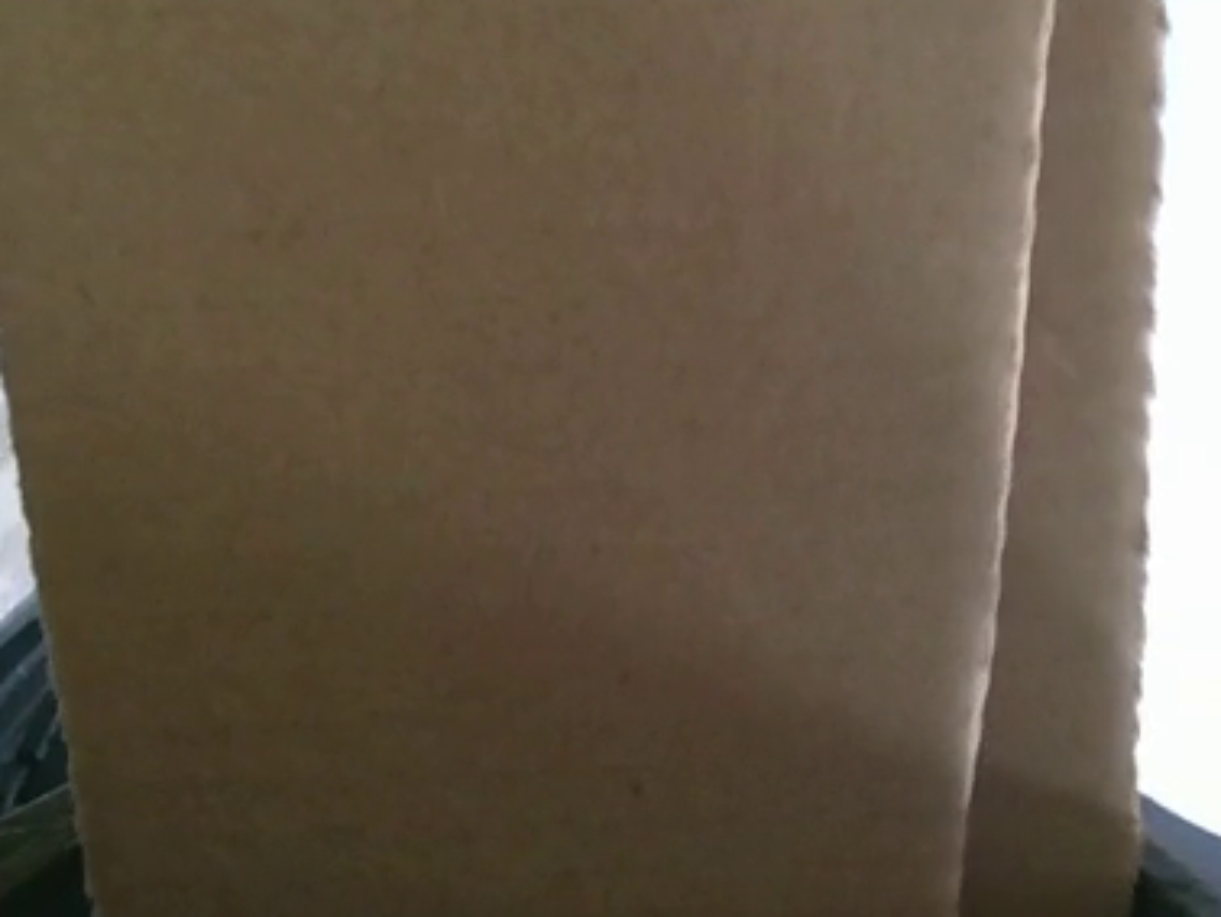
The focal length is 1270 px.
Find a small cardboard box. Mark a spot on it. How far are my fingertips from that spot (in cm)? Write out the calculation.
Where the fingertips would meet: at (611, 741), depth ≈ 14.8 cm
Small cardboard box: at (565, 196), depth ≈ 7.3 cm
Forward = object depth − fingertip depth = 7.3 − 14.8 = -7.5 cm
Right of the fingertips ≈ 0.1 cm
Down from the fingertips ≈ -4.4 cm
Total distance = √(forward² + right² + down²) = √((-7.5)² + 0.1² + (-4.4)²) = 8.7 cm
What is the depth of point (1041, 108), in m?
0.074
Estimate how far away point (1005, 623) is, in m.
0.085
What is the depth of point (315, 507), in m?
0.077
